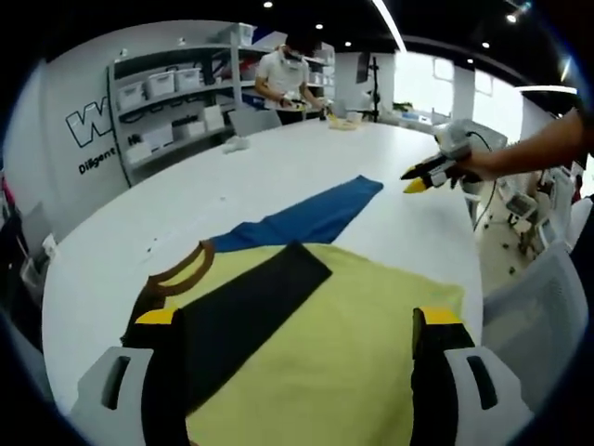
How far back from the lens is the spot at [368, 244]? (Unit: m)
0.324 meters
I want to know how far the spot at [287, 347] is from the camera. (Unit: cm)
19.2 centimeters
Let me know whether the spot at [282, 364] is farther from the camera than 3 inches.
yes
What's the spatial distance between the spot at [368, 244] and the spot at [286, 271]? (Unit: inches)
5.8 inches
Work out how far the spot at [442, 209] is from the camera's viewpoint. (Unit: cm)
40.1 centimeters
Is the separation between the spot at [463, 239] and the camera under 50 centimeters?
yes
